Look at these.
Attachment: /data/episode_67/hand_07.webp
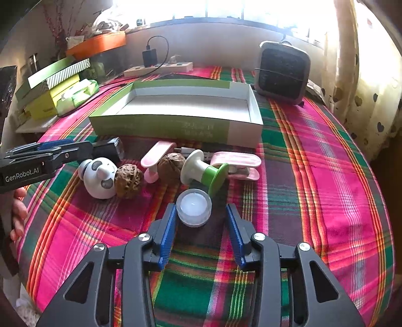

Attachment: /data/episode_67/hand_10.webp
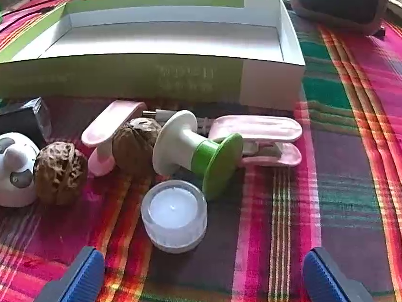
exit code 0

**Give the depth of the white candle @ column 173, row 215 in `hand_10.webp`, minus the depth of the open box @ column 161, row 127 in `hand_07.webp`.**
-60 mm

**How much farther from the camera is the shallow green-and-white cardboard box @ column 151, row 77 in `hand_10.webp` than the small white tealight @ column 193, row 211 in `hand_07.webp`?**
66 mm

